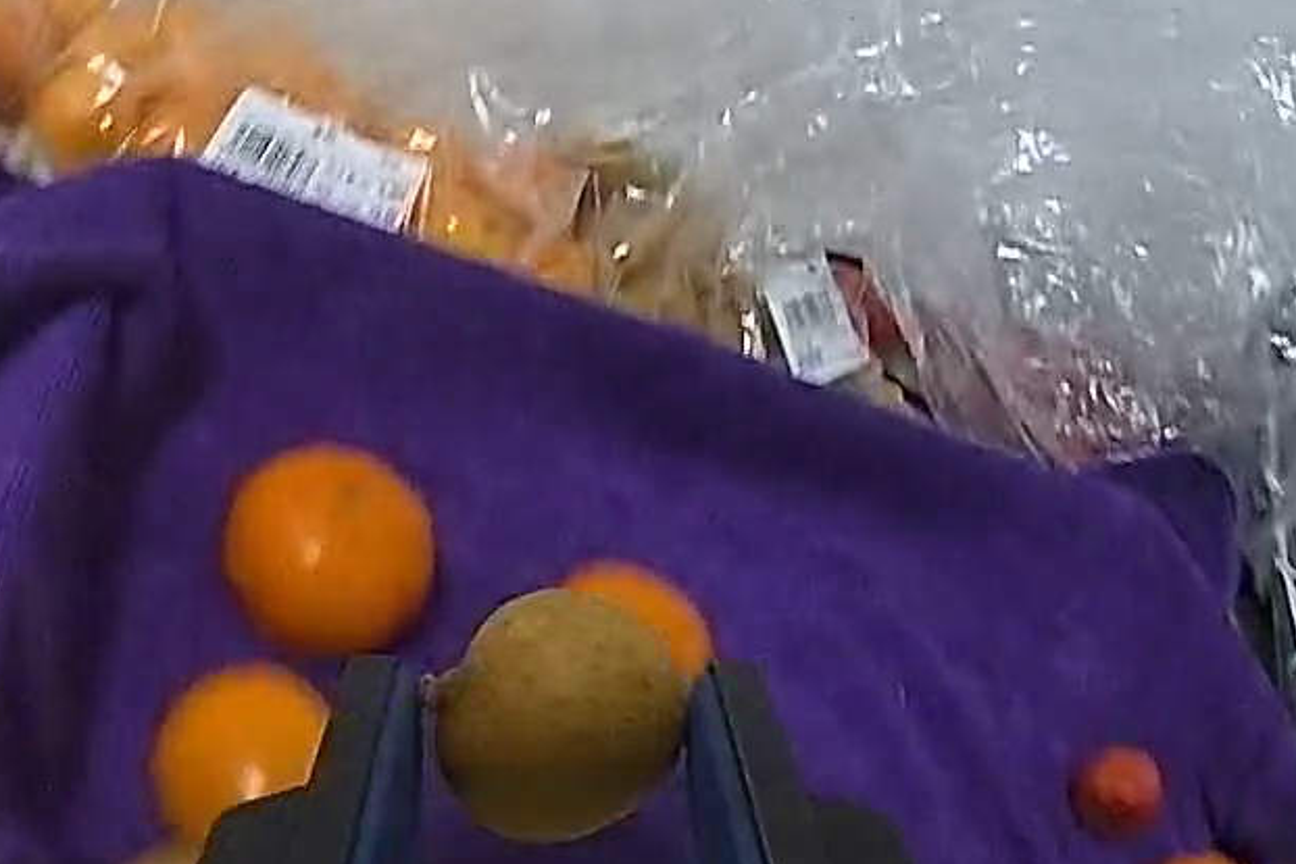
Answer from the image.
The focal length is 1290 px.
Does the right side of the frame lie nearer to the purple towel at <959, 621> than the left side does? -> Yes.
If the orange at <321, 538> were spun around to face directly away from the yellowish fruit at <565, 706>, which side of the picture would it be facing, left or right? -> Left.
